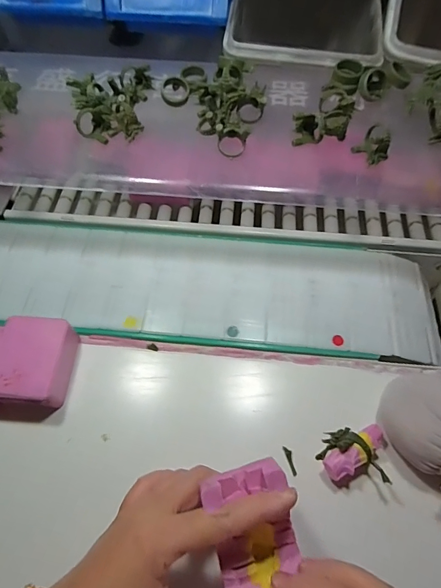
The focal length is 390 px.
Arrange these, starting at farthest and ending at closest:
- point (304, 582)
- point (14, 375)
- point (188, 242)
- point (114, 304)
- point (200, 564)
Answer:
point (188, 242) > point (114, 304) > point (14, 375) > point (200, 564) > point (304, 582)

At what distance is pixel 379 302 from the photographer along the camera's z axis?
1.216 ft

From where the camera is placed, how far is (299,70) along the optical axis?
15.27 inches

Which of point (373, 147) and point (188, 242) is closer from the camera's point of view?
point (373, 147)

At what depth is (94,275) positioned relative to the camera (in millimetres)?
389

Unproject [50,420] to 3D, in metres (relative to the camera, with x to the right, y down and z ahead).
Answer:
(-0.142, 0.105, 0.326)

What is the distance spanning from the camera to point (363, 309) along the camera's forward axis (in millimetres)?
367

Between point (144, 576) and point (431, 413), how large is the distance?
220 millimetres

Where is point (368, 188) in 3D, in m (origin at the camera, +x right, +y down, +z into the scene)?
(0.163, -0.116, 0.430)

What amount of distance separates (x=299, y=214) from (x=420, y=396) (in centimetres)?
22.9

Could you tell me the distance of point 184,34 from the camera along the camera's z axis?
23.61 inches

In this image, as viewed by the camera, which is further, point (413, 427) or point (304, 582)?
point (413, 427)

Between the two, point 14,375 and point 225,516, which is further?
point 14,375

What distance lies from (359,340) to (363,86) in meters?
0.23

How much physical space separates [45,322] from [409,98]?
1.242 ft

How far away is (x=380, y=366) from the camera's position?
0.35 metres

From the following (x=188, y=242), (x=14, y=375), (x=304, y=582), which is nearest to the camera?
(x=304, y=582)

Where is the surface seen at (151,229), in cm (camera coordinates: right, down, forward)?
(-7.4, -7.0, 42.1)

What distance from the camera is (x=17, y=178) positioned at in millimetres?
339

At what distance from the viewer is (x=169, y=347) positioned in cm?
35.9

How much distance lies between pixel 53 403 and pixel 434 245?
15.84 inches

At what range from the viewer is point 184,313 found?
0.37m

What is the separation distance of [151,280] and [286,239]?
5.87 inches
